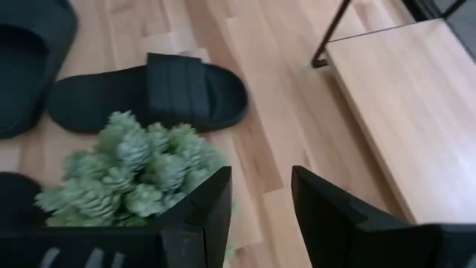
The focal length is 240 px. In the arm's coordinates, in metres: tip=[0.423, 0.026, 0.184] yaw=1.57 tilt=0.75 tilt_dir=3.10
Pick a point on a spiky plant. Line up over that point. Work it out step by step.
Spiky plant: pixel (133, 167)
Spot straight below the gripper: (245, 212)
Gap right in the image ~ -0.084 m
Gap up in the image ~ 0.017 m
Image right, in the arm's axes = (cos(yaw), sin(yaw)) = (cos(1.57), sin(1.57)) = (0.001, 1.000)
Image up, in the arm's axes = (-sin(yaw), cos(yaw)) = (-1.000, 0.001)
Move = gap right * image right + gap up * image up = -0.084 * (0.001, 1.000) + 0.017 * (-1.000, 0.001) = (-0.017, -0.084) m
New position = tip + move = (0.423, 0.026) + (-0.017, -0.084) = (0.406, -0.058) m
Distance to move = sqrt((-0.017)**2 + (-0.084)**2) = 0.086 m
Lined up to begin with (within 0.02 m)? 0.086 >= 0.02, so no
